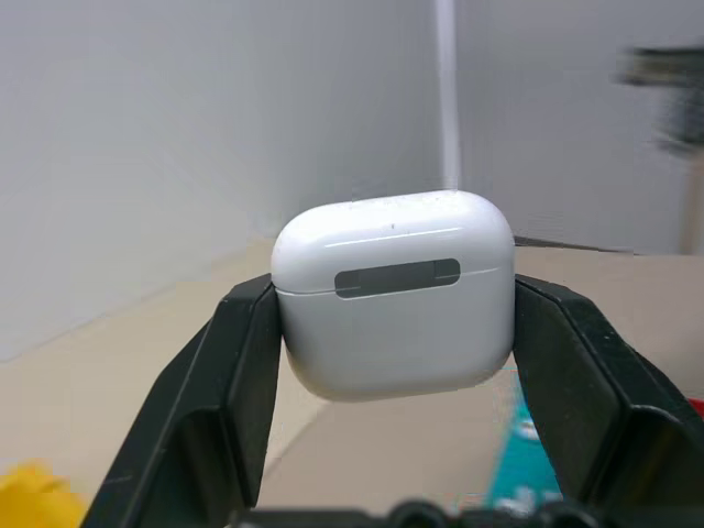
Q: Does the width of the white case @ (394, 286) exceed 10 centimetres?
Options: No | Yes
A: No
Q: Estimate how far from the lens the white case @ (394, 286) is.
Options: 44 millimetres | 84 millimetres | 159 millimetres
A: 84 millimetres
